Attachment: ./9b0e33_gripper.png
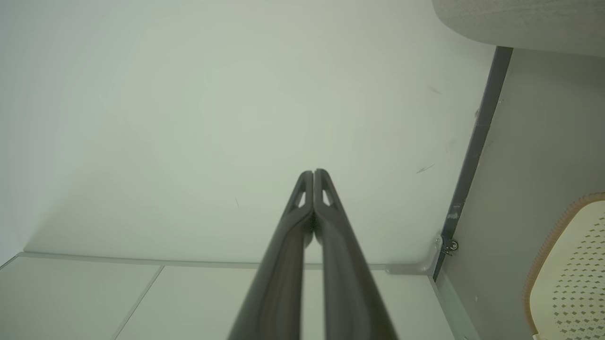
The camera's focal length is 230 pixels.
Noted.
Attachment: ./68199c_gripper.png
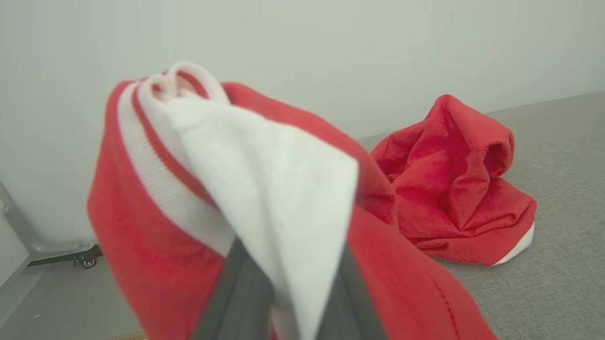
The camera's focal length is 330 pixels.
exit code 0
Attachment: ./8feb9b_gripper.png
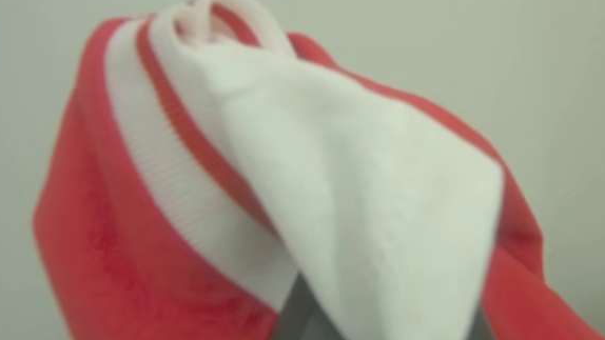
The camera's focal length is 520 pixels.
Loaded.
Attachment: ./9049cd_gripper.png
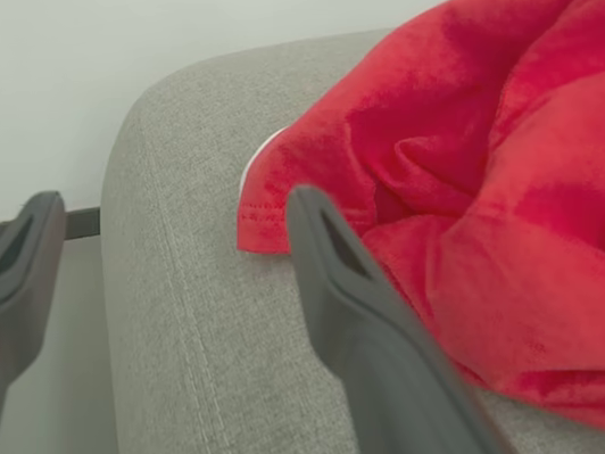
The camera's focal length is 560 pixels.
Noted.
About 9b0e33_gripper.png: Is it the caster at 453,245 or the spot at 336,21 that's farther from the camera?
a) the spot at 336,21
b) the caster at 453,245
b
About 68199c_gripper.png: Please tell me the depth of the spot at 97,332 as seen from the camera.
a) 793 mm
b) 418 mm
a
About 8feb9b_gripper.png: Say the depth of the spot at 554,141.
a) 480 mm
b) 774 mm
b
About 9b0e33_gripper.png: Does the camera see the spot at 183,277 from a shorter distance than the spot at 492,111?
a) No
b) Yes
a
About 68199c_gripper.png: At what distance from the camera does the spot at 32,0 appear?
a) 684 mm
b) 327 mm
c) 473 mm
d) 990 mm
a
